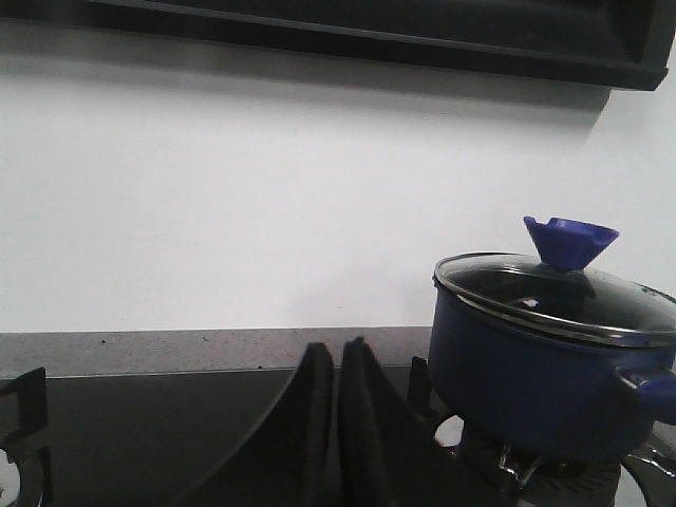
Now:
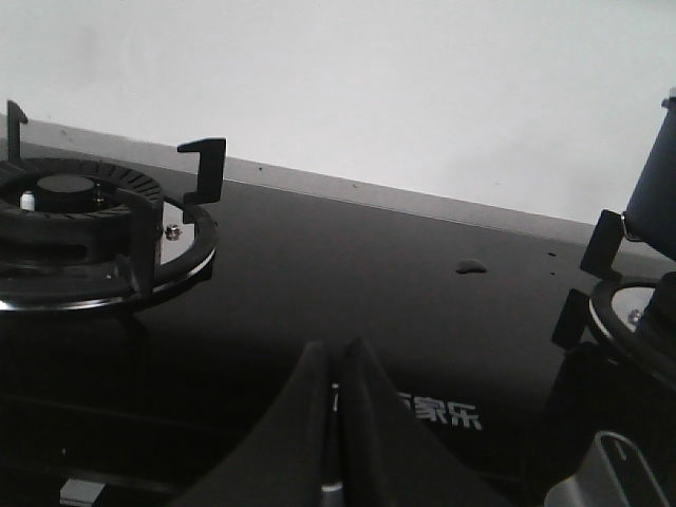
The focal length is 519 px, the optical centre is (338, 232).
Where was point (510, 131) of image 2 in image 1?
[340, 261]
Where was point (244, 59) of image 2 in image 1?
[65, 243]
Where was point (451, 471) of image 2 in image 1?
on the gripper
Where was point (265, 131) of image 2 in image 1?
[100, 304]
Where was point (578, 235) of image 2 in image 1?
[414, 344]
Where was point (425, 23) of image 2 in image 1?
[242, 184]
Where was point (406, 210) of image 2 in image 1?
[255, 360]
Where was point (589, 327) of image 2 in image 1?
hidden
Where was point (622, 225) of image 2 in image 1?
[428, 370]
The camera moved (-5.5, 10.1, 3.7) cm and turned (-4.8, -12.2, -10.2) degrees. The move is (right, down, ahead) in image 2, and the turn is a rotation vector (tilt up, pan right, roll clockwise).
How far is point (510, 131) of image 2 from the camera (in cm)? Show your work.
Same point in image 1: (340, 261)
Lens distortion: small
Corrected for the turn = (340, 261) rotated by (4.8, 12.2, 10.2) degrees = (450, 228)
Disparity in y = 228 - 131 = 97 px
Pixels from centre = 228 - 232 = -4 px
Depth = (focal length × move down - pixels from centre × move ahead) / disparity = (519 × 10.1 - (-4) × 3.7) / 97 = (5241.9 - (-14.8)) / 97 = 5256.7 / 97 = 54.2 cm
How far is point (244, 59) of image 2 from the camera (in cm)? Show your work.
Same point in image 1: (65, 243)
Lens distortion: small
Corrected for the turn = (65, 243) rotated by (4.8, 12.2, 10.2) degrees = (198, 165)
Disparity in y = 165 - 59 = 106 px
Pixels from centre = 165 - 232 = -67 px
Depth = (focal length × move down - pixels from centre × move ahead) / disparity = (519 × 10.1 - (-67) × 3.7) / 106 = (5241.9 - (-247.9)) / 106 = 5489.8 / 106 = 51.8 cm
